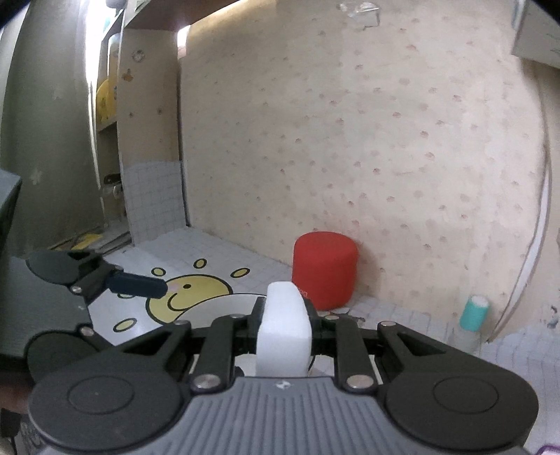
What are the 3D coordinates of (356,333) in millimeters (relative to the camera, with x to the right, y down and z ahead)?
(25, 30, 77)

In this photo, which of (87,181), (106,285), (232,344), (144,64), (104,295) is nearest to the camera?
(232,344)

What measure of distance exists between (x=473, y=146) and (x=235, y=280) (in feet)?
1.111

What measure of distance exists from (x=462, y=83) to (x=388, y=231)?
0.619ft

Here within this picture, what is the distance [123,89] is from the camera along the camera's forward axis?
356 mm

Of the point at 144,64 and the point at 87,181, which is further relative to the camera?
the point at 87,181

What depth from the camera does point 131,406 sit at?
3.8 centimetres

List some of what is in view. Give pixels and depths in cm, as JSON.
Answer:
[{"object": "white sponge", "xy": [284, 329], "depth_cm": 8.1}, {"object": "bowl", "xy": [221, 305], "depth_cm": 21.3}, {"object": "small teal-capped bottle", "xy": [474, 313], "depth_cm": 19.1}]

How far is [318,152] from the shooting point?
11.87 inches

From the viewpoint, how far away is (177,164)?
50.5cm

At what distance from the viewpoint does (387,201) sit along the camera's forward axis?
26.6 cm

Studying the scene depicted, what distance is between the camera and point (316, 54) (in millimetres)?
251

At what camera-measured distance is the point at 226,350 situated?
66mm

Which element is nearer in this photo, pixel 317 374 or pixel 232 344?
pixel 232 344

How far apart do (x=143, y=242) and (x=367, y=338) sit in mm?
511

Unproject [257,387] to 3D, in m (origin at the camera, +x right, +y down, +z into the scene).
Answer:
(-0.005, 0.032, 0.050)

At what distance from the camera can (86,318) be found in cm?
10.5

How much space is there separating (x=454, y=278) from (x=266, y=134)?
307 millimetres
